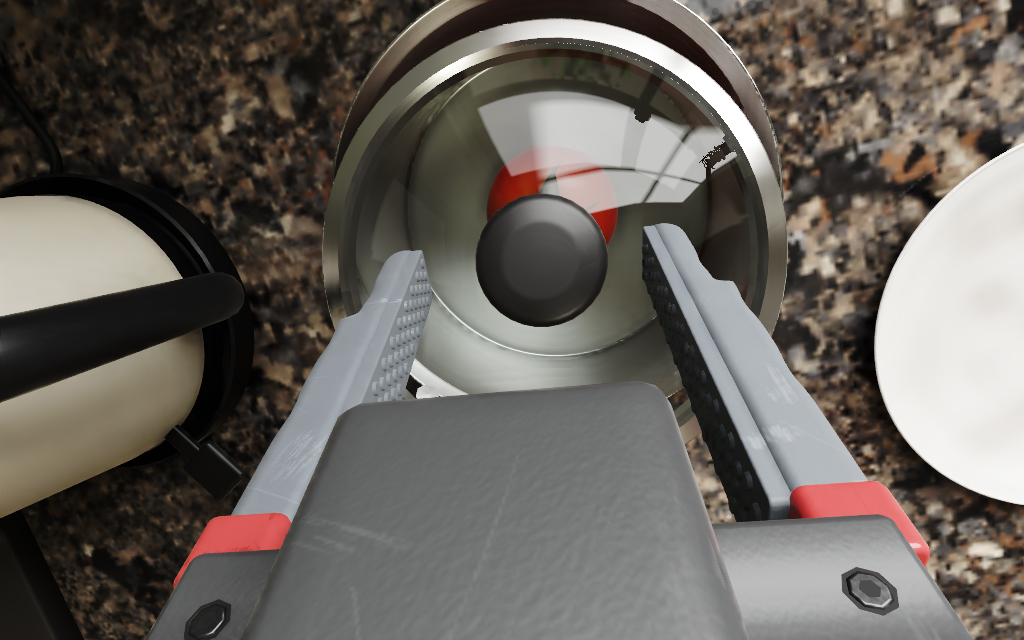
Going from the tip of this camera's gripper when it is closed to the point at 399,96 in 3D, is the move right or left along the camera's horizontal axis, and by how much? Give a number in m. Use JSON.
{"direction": "left", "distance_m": 0.049}

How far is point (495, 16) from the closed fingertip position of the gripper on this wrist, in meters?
0.122

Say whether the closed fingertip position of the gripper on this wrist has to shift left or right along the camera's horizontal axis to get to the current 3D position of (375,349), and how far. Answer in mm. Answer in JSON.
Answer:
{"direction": "left", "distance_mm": 36}

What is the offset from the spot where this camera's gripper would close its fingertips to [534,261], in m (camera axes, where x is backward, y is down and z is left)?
(0.001, 0.000, 0.000)

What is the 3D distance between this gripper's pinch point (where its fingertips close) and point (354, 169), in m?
0.092

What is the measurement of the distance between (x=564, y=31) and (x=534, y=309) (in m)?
0.109

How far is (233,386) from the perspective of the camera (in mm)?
331

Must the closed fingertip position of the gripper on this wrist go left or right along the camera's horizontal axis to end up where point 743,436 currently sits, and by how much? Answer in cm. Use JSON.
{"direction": "right", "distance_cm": 3.0}

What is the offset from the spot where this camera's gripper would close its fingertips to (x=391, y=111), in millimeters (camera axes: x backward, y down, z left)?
(-43, -62, 52)

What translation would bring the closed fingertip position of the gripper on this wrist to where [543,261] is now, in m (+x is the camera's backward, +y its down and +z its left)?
(0.001, 0.000, -0.003)

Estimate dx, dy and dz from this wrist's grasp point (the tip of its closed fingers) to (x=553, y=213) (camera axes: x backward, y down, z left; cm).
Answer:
(0.2, -1.5, -0.6)

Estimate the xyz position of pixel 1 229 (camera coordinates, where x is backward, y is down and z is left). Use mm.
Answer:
(-242, -40, 223)

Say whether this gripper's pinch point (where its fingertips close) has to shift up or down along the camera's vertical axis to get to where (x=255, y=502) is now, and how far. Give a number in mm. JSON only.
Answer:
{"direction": "down", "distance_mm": 46}

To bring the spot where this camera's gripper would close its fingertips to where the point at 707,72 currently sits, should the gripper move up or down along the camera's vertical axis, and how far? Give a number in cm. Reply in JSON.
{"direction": "up", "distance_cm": 8.1}

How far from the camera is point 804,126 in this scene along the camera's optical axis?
0.937 feet

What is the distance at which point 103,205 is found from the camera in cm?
30.1

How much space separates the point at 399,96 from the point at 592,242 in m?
0.102

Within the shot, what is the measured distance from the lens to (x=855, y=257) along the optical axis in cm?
29.7

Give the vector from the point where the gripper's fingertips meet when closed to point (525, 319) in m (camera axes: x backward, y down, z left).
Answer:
(-0.003, 0.017, 0.002)

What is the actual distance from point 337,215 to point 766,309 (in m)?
0.168
